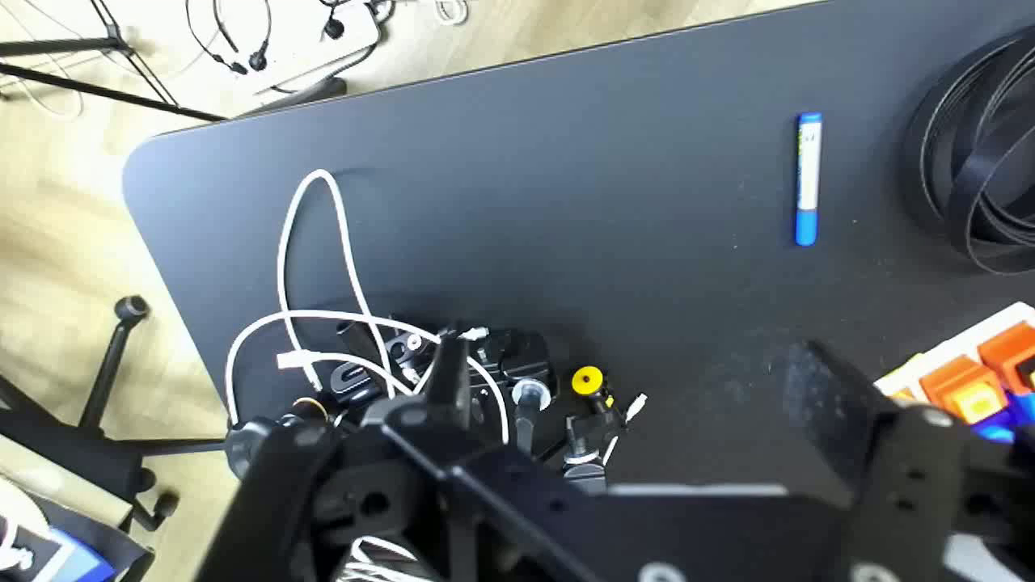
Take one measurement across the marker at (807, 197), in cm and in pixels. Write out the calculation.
Real size ≈ 13.3 cm
Edges: (806, 246), (810, 112)
Size in the image = √((810 - 806)² + (246 - 112)²) = 134 px
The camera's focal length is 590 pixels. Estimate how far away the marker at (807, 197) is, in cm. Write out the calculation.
Depth = focal length · real size / size in the image = 590 · 13.3 / 134 = 58.6 cm
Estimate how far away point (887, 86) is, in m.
0.552
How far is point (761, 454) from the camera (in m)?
0.731
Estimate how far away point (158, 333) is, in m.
1.698
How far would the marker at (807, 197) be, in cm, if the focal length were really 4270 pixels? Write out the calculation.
Depth = focal length · real size / size in the image = 4270 · 13.3 / 134 = 423.8 cm
